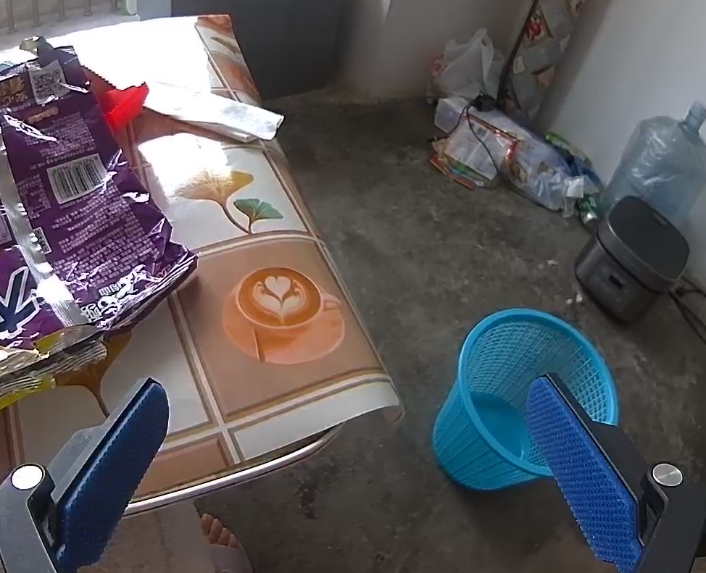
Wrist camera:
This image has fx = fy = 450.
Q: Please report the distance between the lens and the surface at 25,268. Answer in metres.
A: Approx. 0.174 metres
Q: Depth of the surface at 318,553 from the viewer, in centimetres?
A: Approx. 54.3 centimetres
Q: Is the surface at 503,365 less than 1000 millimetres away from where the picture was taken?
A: Yes
